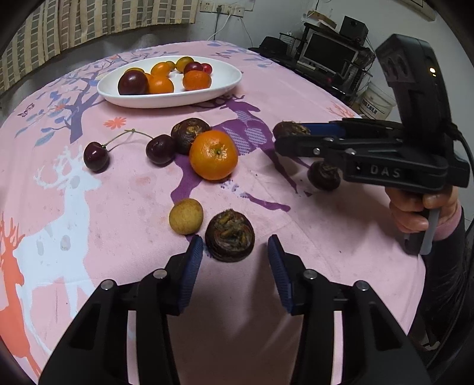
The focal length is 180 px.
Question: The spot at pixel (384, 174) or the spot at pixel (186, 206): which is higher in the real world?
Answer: The spot at pixel (384, 174)

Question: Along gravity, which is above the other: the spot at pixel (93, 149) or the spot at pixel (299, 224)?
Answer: The spot at pixel (93, 149)

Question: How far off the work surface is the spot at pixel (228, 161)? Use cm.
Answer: 2.1 centimeters

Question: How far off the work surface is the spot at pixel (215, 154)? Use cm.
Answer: 2.6 centimeters

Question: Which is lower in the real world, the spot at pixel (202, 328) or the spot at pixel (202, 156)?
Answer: The spot at pixel (202, 328)

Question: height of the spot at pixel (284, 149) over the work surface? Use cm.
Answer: 3.7 centimeters

